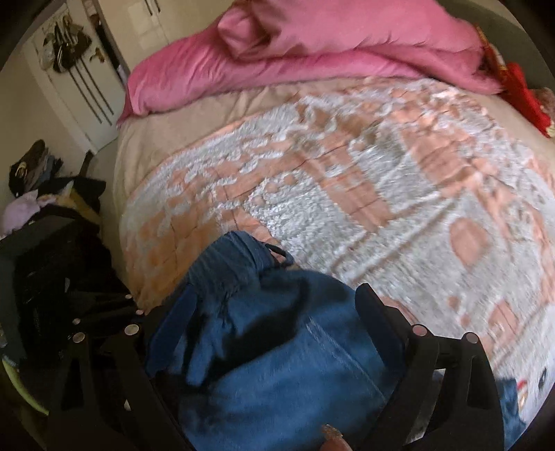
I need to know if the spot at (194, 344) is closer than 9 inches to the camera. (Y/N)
Y
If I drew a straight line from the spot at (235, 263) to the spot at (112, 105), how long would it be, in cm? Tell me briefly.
The spot at (112, 105) lies at a distance from the spot at (235, 263) of about 228 centimeters.
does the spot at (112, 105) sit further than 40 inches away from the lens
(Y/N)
Y
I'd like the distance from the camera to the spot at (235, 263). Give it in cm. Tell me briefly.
The camera is separated from the spot at (235, 263) by 12 centimeters.
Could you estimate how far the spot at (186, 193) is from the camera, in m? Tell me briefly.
The range from the camera to the spot at (186, 193) is 0.23 meters.
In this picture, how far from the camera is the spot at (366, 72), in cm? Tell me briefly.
From the lens, the spot at (366, 72) is about 35 centimeters away.
